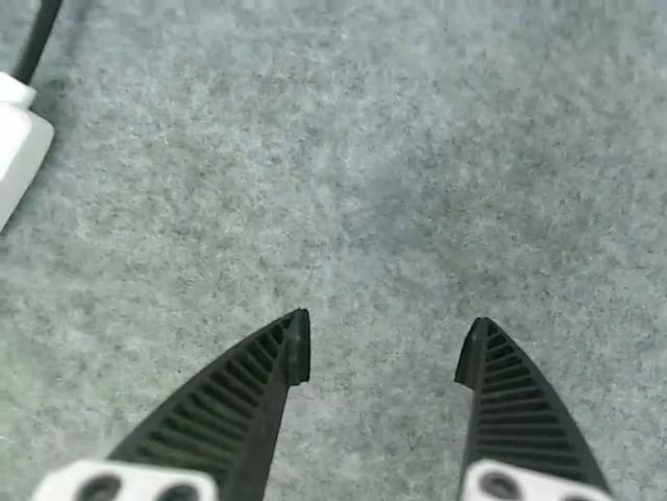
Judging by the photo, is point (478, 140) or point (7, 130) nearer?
point (7, 130)

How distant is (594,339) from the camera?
19.3cm

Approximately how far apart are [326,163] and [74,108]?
93mm

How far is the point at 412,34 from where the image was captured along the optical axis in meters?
0.18

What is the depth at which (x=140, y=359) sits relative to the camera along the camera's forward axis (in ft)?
0.58

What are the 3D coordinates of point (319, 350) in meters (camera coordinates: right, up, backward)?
(-0.010, -0.039, -0.184)

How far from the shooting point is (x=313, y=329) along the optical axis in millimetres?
183

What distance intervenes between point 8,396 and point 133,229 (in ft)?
0.26

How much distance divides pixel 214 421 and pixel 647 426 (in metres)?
0.19

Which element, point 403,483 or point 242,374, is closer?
point 242,374

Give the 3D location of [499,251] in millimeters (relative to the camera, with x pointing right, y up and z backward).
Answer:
(62, 0, -187)

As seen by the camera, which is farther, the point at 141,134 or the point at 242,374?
the point at 141,134

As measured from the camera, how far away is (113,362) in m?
0.18

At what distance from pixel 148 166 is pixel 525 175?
14.4 centimetres

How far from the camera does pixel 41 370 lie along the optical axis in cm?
17.5

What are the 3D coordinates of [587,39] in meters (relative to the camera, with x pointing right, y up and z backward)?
(0.094, 0.082, -0.183)

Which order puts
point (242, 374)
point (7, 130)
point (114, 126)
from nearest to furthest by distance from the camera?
point (242, 374) < point (7, 130) < point (114, 126)

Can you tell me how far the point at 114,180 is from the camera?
0.17 meters

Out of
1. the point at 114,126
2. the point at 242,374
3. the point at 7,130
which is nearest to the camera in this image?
the point at 242,374

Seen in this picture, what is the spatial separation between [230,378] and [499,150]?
136 millimetres

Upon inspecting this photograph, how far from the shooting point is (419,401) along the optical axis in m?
0.19

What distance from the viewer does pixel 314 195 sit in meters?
0.18

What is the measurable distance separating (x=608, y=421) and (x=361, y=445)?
0.341 feet
